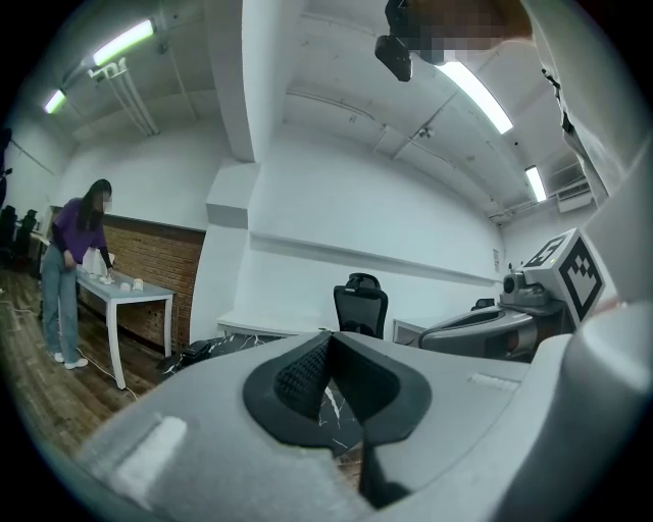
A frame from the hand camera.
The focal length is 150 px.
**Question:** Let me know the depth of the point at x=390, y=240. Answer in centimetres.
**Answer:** 166 centimetres

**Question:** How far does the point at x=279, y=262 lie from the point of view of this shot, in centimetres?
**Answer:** 144 centimetres

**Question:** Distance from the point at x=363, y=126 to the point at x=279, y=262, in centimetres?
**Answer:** 189 centimetres

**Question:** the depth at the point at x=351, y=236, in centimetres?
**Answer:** 154 centimetres

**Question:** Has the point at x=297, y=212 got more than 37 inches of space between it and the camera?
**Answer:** yes

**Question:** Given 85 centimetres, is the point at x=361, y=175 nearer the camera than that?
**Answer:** no

